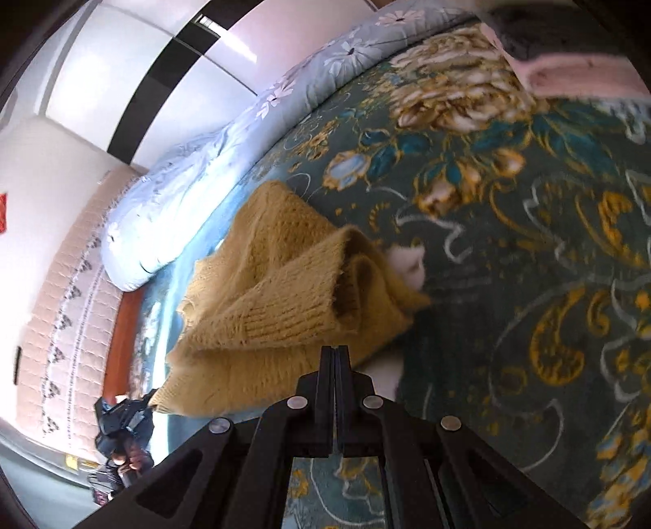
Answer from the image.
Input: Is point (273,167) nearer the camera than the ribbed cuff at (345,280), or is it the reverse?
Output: ribbed cuff at (345,280)
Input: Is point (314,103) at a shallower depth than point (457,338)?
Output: No.
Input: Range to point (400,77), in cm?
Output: 31.8
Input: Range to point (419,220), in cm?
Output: 19.6
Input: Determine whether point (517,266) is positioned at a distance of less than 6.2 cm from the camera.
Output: No.
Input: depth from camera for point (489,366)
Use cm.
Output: 12.2
